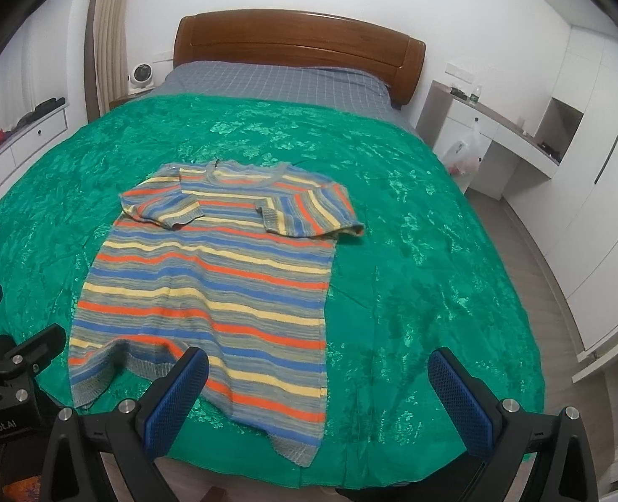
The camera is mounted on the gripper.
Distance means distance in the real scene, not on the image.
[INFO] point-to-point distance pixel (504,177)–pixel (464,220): 2215 mm
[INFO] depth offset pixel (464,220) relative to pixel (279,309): 232 mm
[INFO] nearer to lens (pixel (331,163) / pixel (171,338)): Pixel (171,338)
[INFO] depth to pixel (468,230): 505 mm
